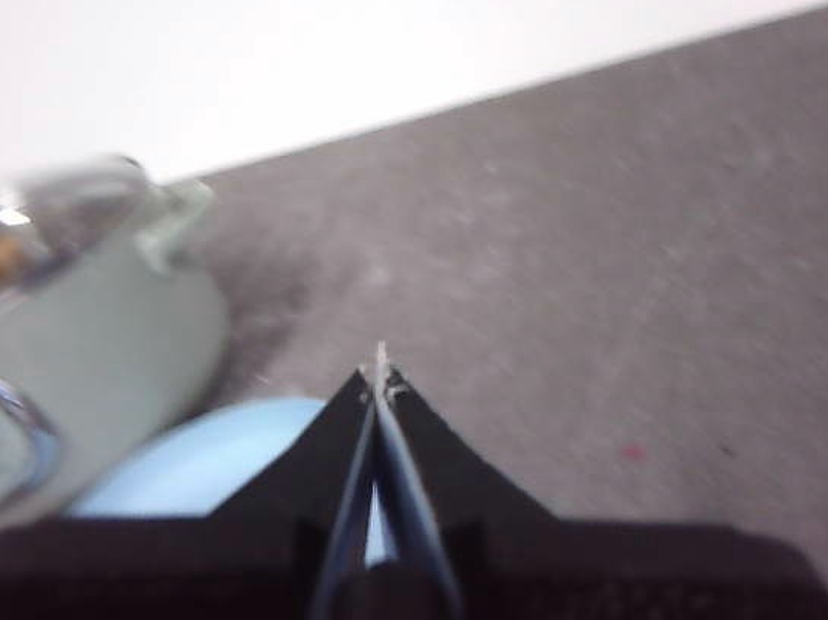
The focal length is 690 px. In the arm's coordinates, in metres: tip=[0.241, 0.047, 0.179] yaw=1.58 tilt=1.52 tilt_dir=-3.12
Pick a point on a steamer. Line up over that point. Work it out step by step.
Steamer: pixel (60, 330)
Going straight down, the gripper lands: below the picture
Gap right in the picture ~ -0.181 m
Gap up in the picture ~ 0.190 m
Picture right, in the arm's axes = (cos(yaw), sin(yaw)) = (cos(1.58), sin(1.58)) = (-0.009, 1.000)
Picture up, in the arm's axes = (-sin(yaw), cos(yaw)) = (-1.000, -0.009)
Move = gap right * picture right + gap up * picture up = -0.181 * (-0.009, 1.000) + 0.190 * (-1.000, -0.009) = (-0.188, -0.183) m
Target = tip + move = (0.241, 0.047) + (-0.188, -0.183) = (0.053, -0.136) m
Length of the move = sqrt((-0.188)**2 + (-0.183)**2) = 0.262 m
Lined up before the move (within 0.02 m)? 0.262 >= 0.02, so no
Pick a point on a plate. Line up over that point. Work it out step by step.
Plate: pixel (197, 461)
Going straight down, the gripper lands: below the picture
Gap right in the picture ~ -0.145 m
Gap up in the picture ~ 0.184 m
Picture right, in the arm's axes = (cos(yaw), sin(yaw)) = (cos(1.58), sin(1.58)) = (-0.009, 1.000)
Picture up, in the arm's axes = (-sin(yaw), cos(yaw)) = (-1.000, -0.009)
Move = gap right * picture right + gap up * picture up = -0.145 * (-0.009, 1.000) + 0.184 * (-1.000, -0.009) = (-0.183, -0.147) m
Target = tip + move = (0.241, 0.047) + (-0.183, -0.147) = (0.058, -0.100) m
Length of the move = sqrt((-0.183)**2 + (-0.147)**2) = 0.235 m
Lined up before the move (within 0.02 m)? 0.235 >= 0.02, so no
